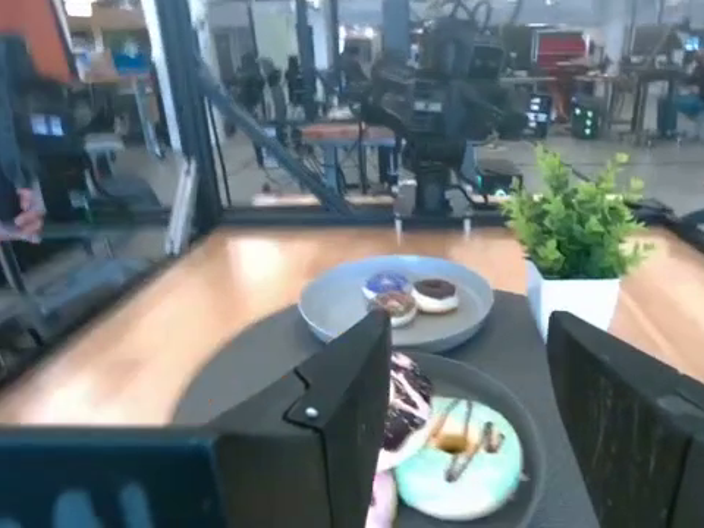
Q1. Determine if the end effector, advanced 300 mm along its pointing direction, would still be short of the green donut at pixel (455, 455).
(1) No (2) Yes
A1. 1

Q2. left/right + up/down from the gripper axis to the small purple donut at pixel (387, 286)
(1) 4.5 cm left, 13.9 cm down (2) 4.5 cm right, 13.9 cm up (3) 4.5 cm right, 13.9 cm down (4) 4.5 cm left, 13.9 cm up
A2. 1

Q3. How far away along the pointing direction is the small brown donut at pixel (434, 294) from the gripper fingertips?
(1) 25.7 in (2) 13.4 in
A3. 2

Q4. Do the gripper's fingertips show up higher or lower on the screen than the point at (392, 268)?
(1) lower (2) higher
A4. 1

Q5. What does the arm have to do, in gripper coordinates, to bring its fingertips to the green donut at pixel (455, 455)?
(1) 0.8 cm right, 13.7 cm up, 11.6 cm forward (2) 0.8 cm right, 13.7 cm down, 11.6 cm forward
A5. 2

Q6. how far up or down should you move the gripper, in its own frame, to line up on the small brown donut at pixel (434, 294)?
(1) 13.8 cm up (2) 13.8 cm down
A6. 2

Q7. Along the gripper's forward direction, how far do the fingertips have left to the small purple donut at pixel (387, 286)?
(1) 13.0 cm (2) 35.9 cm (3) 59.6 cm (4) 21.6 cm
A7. 2

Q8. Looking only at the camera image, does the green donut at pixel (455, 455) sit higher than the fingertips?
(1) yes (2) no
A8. 2

